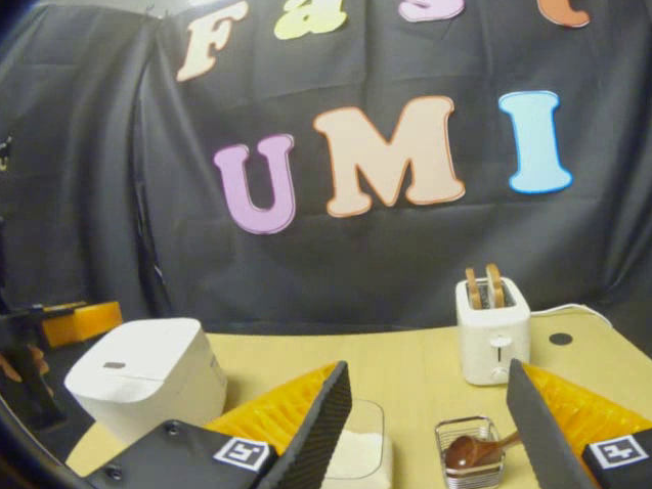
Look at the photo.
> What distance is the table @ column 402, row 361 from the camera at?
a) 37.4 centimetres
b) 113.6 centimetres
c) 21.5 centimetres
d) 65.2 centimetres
d) 65.2 centimetres
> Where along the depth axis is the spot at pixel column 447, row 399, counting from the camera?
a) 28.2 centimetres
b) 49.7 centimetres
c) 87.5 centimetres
b) 49.7 centimetres
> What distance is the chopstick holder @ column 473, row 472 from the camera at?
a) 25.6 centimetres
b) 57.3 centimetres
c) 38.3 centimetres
a) 25.6 centimetres
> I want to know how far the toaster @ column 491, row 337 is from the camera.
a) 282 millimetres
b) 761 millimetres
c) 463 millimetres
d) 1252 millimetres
c) 463 millimetres
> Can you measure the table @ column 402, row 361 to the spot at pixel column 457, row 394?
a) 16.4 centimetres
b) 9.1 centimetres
a) 16.4 centimetres
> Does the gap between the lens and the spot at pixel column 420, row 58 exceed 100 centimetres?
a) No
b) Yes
a) No
